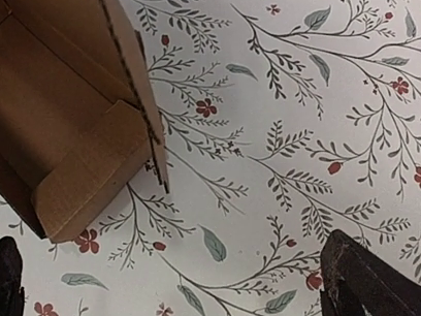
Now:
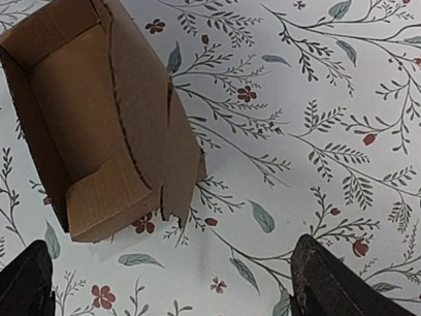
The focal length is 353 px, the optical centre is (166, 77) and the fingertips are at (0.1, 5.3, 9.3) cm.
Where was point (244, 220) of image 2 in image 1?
[194, 246]
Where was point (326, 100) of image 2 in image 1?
[292, 121]
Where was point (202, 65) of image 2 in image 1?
[160, 70]
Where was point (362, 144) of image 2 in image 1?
[326, 172]
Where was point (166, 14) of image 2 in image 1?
[124, 7]
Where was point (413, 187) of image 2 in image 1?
[374, 221]
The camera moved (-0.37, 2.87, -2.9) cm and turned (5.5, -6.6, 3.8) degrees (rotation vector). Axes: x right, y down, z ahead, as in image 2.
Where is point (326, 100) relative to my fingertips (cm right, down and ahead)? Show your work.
Match in image 1: (292, 121)
Lens distortion: significant, but it mostly cancels in the depth
Corrected for the turn = (292, 121) rotated by (-5.5, 6.6, -3.8) degrees = (347, 149)
Shift in y = 149 − 100 = 49 px
Pixels from centre = 149 − 77 = 72 px
Depth = (focal length × move down − pixels from centre × move ahead) ÷ shift = (353 × 2.87 − 72 × (-2.9)) ÷ 49 = (1013.11 − (-208.8)) ÷ 49 = 1221.91 ÷ 49 = 24.9 cm
Right of the camera ≈ 12.2 cm
Down from the camera ≈ 1.8 cm
From the fingertips = (right, down, depth) − fingertips = (12.2, 1.8, 24.9) − (0.1, 5.3, 9.3) = (12.1, -3.5, 15.6) cm
Would the fingertips close on that exact spot? no
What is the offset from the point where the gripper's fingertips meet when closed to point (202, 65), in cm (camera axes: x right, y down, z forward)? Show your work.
Match in image 1: (160, 70)
Lens distortion: small
Corrected for the turn = (160, 70) rotated by (-5.5, 6.6, -3.8) degrees = (201, 103)
Shift in y = 103 − 65 = 38 px
Pixels from centre = 103 − 77 = 26 px
Depth = (focal length × move down − pixels from centre × move ahead) ÷ shift = (353 × 2.87 − 26 × (-2.9)) ÷ 38 = (1013.11 − (-75.4)) ÷ 38 = 1088.51 ÷ 38 = 28.6 cm
Right of the camera = (x − centre x) × depth ÷ focal length = (202 − 166) × 28.6 ÷ 353 = 2.9 cm
Down from the camera = (y − centre y) × depth ÷ focal length = (65 − 77) × 28.6 ÷ 353 = -1.0 cm
From the fingertips = (right, down, depth) − fingertips = (2.9, -1.0, 28.6) − (0.1, 5.3, 9.3) = (2.8, -6.3, 19.3) cm
Would the fingertips close on that exact spot? no
